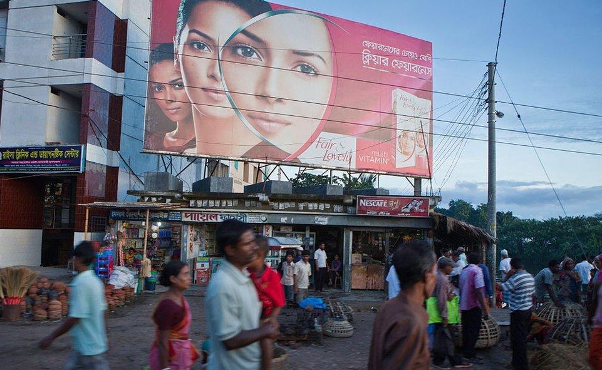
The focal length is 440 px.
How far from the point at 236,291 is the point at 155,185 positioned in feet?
46.4

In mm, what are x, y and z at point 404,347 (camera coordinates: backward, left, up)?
(-2110, -499, -779)

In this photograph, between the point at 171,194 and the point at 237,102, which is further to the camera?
the point at 237,102

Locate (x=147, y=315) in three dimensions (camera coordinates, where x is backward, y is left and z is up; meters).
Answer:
(-10.49, 3.66, -3.12)

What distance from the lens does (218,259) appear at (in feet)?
49.5

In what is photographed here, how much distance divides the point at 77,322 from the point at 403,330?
2762mm

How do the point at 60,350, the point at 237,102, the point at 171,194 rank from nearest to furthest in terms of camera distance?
the point at 60,350, the point at 171,194, the point at 237,102

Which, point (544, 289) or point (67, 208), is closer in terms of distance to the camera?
point (544, 289)

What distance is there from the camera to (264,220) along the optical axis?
15.1 metres

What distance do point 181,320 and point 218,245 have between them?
54.1 inches

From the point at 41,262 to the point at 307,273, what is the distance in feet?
43.4

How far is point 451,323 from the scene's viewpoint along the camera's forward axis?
21.9ft

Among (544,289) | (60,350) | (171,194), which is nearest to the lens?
(60,350)

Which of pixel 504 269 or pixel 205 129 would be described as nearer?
pixel 504 269

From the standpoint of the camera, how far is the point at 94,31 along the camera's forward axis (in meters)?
16.5

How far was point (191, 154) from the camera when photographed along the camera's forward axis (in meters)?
16.9

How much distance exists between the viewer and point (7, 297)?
9.39 m

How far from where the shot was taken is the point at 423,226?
14.9 m

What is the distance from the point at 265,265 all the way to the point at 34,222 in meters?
17.1

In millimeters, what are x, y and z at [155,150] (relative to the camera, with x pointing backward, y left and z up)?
(-16325, 5387, 1277)

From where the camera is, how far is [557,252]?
102 feet

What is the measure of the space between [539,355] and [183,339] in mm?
5026

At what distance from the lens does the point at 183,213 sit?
592 inches
